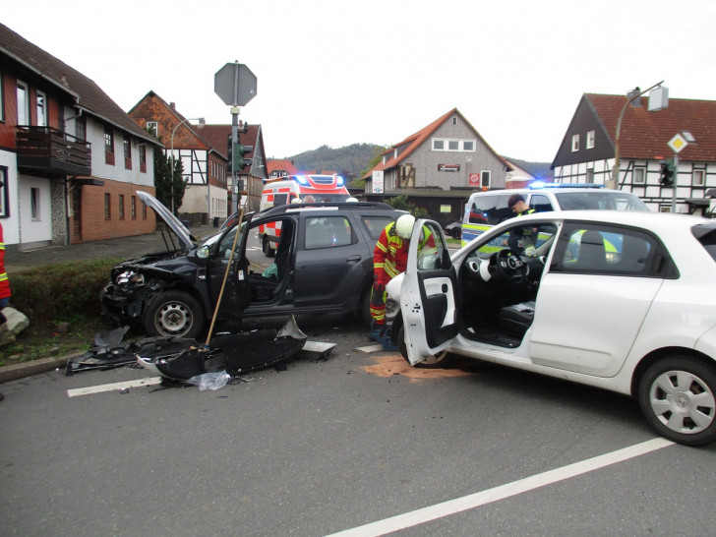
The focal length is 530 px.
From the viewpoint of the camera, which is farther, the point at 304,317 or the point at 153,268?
the point at 304,317

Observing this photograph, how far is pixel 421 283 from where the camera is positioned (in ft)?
15.3

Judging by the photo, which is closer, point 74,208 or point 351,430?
point 351,430

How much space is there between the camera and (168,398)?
4.83 meters

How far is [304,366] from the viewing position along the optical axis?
19.0 feet

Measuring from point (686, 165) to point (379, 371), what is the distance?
127 feet

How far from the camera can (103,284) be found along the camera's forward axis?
23.2 ft

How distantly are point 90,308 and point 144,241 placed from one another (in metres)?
20.7

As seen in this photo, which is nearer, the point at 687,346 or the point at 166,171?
the point at 687,346

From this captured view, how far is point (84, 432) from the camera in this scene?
4117mm

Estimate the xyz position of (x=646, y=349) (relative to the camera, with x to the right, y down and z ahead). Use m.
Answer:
(2.04, 0.57, 3.76)

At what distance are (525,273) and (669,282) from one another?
5.81ft

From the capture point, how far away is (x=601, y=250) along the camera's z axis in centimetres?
415

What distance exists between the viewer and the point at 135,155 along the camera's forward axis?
31859 mm

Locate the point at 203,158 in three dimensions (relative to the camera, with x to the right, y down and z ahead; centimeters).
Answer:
(-1400, -991, 4797)

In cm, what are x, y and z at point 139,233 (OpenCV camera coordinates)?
(-1343, -214, 3256)

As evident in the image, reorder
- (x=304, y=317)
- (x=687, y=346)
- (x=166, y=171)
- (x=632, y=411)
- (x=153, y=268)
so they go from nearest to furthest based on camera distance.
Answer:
(x=687, y=346) < (x=632, y=411) < (x=153, y=268) < (x=304, y=317) < (x=166, y=171)

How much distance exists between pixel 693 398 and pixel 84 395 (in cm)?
503

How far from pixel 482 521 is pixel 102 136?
29.4m

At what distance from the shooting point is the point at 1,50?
16.3 metres

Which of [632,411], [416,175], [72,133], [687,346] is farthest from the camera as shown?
[416,175]

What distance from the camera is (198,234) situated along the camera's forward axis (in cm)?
3061

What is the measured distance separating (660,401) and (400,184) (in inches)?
1992
